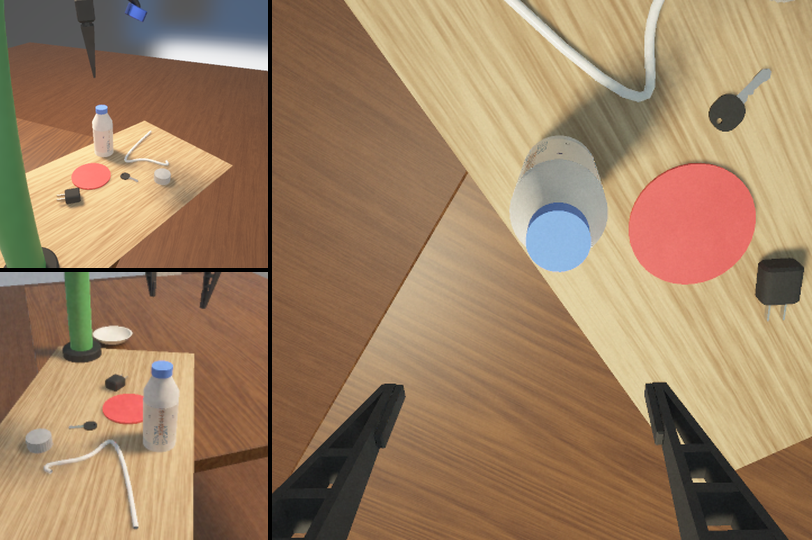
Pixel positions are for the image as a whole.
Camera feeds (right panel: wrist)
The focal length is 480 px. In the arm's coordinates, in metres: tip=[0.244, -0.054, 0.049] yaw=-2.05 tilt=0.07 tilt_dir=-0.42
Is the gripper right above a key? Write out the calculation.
Key: at (734, 103)
Spot straight below the gripper: (540, 251)
Gap right in the picture ≈ 0.128 m
Gap up in the picture ≈ 0.062 m
Picture right, in the arm's axes = (cos(yaw), sin(yaw)) = (cos(-2.05), sin(-2.05)) = (-0.461, -0.887)
Picture up, in the arm's axes = (-sin(yaw), cos(yaw)) = (0.887, -0.461)
Move = gap right × picture right + gap up × picture up = 0.128 × (-0.461, -0.887) + 0.062 × (0.887, -0.461) = (-0.004, -0.142) m
New position = tip + move = (0.244, -0.054) + (-0.004, -0.142) = (0.240, -0.196) m
Distance to move = √((-0.004)² + (-0.142)²) = 0.142 m
Lined up (within 0.02 m)? 0.142 ≥ 0.02, so no
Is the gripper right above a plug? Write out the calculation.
Plug: at (778, 284)
Spot straight below the gripper: (540, 251)
Gap right in the picture ≈ 0.175 m
Gap up in the picture ≈ -0.065 m
Picture right, in the arm's axes = (cos(yaw), sin(yaw)) = (cos(-2.05), sin(-2.05)) = (-0.461, -0.887)
Picture up, in the arm's axes = (-sin(yaw), cos(yaw)) = (0.887, -0.461)
Move = gap right × picture right + gap up × picture up = 0.175 × (-0.461, -0.887) + (-0.065) × (0.887, -0.461) = (-0.138, -0.125) m
New position = tip + move = (0.244, -0.054) + (-0.138, -0.125) = (0.106, -0.179) m
Distance to move = √((-0.138)² + (-0.125)²) = 0.186 m
Lined up (within 0.02 m)? 0.186 ≥ 0.02, so no
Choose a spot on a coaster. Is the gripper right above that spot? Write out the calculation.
Coaster: at (692, 223)
Spot straight below the gripper: (540, 251)
Gap right in the picture ≈ 0.109 m
Gap up in the picture ≈ -0.022 m (as if seen from straight overhead; perspective puts the point's pixel above the landing spot)
Picture right, in the arm's axes = (cos(yaw), sin(yaw)) = (cos(-2.05), sin(-2.05)) = (-0.461, -0.887)
Picture up, in the arm's axes = (-sin(yaw), cos(yaw)) = (0.887, -0.461)
Move = gap right × picture right + gap up × picture up = 0.109 × (-0.461, -0.887) + (-0.022) × (0.887, -0.461) = (-0.070, -0.087) m
New position = tip + move = (0.244, -0.054) + (-0.070, -0.087) = (0.174, -0.141) m
Distance to move = √((-0.070)² + (-0.087)²) = 0.112 m
Lined up (within 0.02 m)? 0.112 ≥ 0.02, so no
